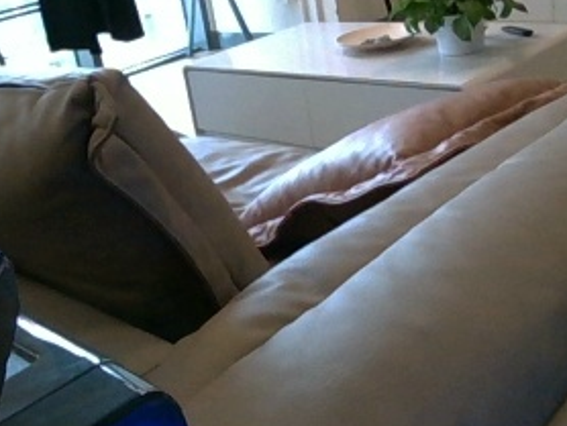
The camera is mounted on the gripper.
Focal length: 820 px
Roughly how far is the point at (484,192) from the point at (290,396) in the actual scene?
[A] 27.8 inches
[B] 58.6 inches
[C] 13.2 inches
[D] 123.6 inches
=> [C]
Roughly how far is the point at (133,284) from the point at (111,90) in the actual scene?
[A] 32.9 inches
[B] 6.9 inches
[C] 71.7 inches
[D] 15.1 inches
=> [B]
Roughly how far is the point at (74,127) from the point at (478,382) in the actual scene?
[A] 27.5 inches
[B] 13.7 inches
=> [B]
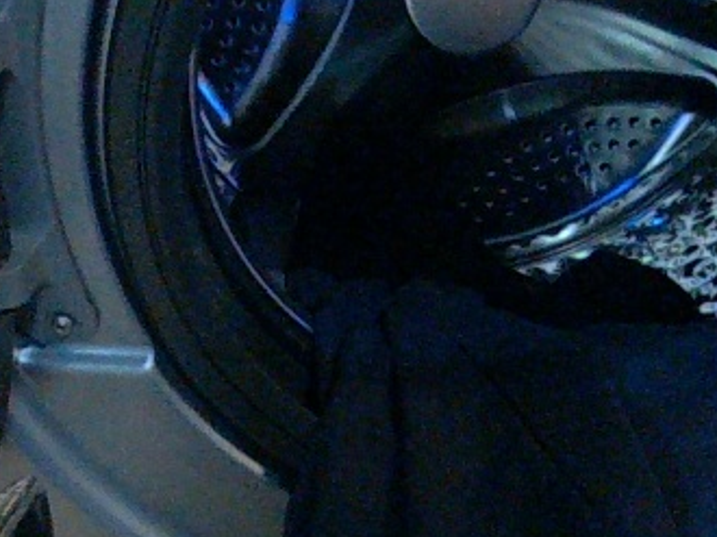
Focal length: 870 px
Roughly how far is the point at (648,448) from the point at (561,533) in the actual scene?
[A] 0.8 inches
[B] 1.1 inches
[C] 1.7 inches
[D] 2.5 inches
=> [D]
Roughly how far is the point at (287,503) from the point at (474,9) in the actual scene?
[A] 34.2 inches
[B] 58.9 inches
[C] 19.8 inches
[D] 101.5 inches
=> [C]
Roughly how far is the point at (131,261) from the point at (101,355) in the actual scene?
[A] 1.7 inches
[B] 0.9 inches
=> [A]
